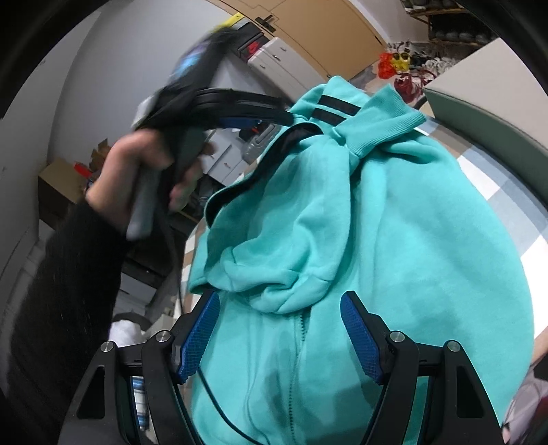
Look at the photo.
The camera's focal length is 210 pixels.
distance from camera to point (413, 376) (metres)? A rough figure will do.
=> 0.05m
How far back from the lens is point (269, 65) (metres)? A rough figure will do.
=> 0.99m
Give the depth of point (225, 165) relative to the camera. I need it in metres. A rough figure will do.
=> 1.50m
